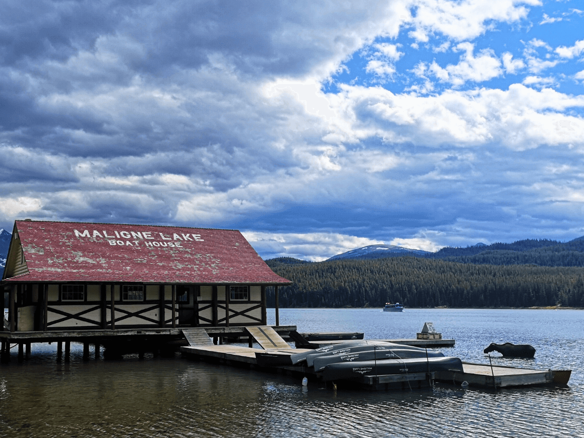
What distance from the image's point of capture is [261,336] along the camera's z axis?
34.7m

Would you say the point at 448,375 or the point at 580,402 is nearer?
the point at 580,402

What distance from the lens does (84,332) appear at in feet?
106

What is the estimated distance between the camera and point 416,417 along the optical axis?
18204 millimetres

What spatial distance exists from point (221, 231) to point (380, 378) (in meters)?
21.5

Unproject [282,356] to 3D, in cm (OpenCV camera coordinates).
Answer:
(-42, 606, 2743)

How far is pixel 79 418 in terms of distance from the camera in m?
17.5

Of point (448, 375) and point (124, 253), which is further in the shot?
point (124, 253)

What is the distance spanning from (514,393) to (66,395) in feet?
52.1

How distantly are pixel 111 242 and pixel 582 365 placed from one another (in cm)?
2770

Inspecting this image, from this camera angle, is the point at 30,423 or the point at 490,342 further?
the point at 490,342

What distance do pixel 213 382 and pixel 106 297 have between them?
11.6 metres

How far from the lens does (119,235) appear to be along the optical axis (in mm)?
38409

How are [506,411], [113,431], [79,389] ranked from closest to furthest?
1. [113,431]
2. [506,411]
3. [79,389]

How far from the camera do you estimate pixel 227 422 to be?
1712 centimetres

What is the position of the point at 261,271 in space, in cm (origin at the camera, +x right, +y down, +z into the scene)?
(-190, 324, 3856)

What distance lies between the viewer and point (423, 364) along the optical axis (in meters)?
24.5

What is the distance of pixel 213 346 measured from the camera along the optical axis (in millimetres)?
33923

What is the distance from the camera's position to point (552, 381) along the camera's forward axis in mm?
24967

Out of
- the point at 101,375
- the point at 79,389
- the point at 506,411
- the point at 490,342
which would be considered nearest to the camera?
the point at 506,411

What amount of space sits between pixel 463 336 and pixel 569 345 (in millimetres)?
13071

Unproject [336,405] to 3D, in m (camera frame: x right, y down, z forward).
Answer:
(1.45, 6.05, 20.10)

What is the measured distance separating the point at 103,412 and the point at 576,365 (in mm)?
26332
